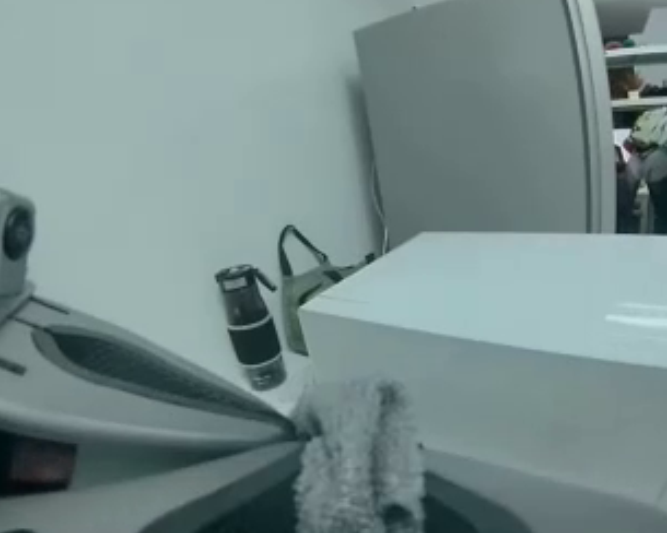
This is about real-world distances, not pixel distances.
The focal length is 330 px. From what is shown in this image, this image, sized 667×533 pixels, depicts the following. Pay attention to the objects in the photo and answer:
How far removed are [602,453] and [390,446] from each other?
0.253m

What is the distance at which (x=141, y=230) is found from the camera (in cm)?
53.0

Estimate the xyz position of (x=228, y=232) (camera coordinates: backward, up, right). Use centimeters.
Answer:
(-65.3, 6.9, -21.3)

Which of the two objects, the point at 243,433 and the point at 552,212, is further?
the point at 552,212

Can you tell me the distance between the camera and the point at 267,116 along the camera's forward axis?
0.714 m

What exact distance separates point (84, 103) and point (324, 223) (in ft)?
1.906

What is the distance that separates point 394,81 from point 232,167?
437mm

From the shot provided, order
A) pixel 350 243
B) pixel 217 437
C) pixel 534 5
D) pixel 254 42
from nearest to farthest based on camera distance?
pixel 217 437
pixel 534 5
pixel 254 42
pixel 350 243

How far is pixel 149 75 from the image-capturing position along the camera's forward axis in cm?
51.9

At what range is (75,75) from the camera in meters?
0.425

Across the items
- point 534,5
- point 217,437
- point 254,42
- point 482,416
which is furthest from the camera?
point 254,42

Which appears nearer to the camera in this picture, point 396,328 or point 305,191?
point 396,328

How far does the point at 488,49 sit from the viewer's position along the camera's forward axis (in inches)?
23.39

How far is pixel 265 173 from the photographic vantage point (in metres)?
0.715

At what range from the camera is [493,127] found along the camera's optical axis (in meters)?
0.657

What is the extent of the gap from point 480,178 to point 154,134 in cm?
68.6

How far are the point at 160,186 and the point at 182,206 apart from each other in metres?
0.054

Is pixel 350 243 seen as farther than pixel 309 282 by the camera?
Yes

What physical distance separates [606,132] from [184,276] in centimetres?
88.5

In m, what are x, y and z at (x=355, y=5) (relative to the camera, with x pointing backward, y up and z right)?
(-0.938, 0.868, 0.069)

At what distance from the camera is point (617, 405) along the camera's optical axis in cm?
18.6

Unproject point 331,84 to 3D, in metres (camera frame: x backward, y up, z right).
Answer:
(-0.859, 0.510, -0.007)

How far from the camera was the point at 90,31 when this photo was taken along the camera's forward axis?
429 mm
